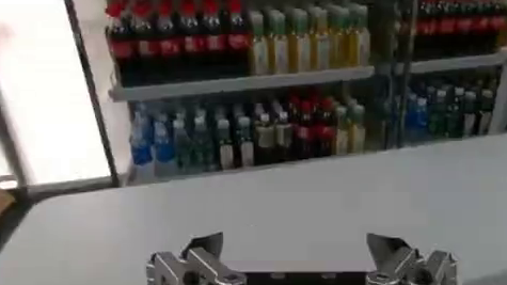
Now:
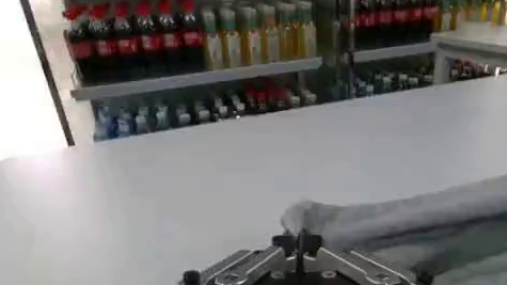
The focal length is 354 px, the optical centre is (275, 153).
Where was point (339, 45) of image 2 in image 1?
[395, 54]
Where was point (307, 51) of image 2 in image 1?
[359, 59]
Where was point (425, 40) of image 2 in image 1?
[488, 51]
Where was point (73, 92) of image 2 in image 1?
[110, 92]
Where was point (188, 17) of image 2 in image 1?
[235, 18]
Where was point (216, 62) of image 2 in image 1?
[261, 67]
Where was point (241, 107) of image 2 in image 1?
[284, 115]
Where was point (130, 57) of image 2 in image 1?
[172, 58]
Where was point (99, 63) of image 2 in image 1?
[140, 64]
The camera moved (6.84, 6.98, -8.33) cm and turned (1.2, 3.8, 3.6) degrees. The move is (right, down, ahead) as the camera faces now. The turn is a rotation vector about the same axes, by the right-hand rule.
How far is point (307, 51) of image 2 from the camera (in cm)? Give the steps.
Match in image 1: (359, 59)
Lens distortion: small
With the camera's turn undone = (359, 59) rotated by (-1.2, -3.8, -3.6) degrees = (328, 64)
Disparity in x = 328 - 307 = 21 px
Pixels from centre = 328 - 275 = 53 px
Depth = (focal length * move right - pixels from centre * move ahead) / disparity = (354 * 6.84 - 53 * (-8.33)) / 21 = (2421.36 - (-441.49)) / 21 = 2862.85 / 21 = 136.3 cm
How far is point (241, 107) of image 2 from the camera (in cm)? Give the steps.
Match in image 1: (284, 115)
Lens distortion: small
With the camera's turn undone = (284, 115) rotated by (-1.2, -3.8, -3.6) degrees = (258, 123)
Disparity in x = 258 - 241 = 17 px
Pixels from centre = 258 - 275 = -17 px
Depth = (focal length * move right - pixels from centre * move ahead) / disparity = (354 * 6.84 - (-17) * (-8.33)) / 17 = (2421.36 - 141.61) / 17 = 2279.75 / 17 = 134.1 cm
